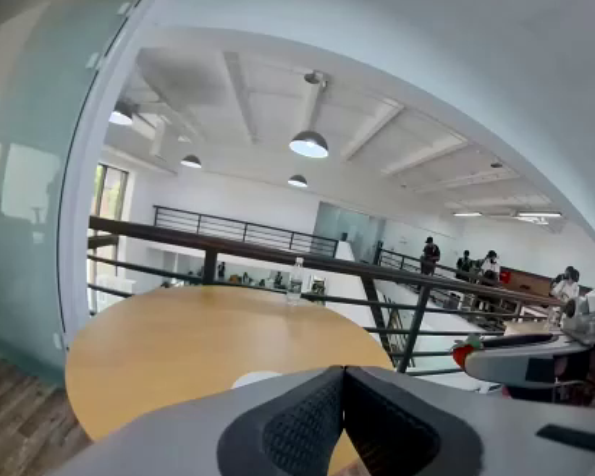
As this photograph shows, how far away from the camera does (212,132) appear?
5.998 meters

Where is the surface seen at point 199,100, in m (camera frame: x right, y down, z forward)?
(-2.215, -2.976, 4.334)

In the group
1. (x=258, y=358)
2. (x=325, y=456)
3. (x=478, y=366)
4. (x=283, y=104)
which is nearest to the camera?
(x=325, y=456)

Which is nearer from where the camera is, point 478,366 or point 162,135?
point 478,366

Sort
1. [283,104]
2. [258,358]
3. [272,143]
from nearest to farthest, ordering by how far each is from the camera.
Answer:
1. [258,358]
2. [283,104]
3. [272,143]

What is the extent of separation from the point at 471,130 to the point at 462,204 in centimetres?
580.0

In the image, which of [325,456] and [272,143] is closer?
[325,456]

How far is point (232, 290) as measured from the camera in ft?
3.558

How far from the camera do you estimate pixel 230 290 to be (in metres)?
1.081

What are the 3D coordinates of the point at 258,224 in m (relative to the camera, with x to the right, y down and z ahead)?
(-1.146, -0.385, 6.477)

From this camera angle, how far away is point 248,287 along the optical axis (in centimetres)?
117.4

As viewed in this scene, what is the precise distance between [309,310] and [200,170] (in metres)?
6.491

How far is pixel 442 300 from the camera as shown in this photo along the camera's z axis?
13.663ft

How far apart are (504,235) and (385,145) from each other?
4583 mm

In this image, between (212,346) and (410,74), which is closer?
(212,346)

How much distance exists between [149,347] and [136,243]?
6.006 m

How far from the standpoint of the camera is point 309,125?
476.6 cm

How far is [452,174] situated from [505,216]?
2.123 meters

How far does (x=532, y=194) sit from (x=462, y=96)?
529.5cm

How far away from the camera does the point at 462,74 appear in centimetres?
114.3

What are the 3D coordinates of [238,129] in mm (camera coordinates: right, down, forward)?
(-1658, -2923, 5702)

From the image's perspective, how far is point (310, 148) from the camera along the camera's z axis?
110.07 inches

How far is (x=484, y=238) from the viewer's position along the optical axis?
17.696 ft
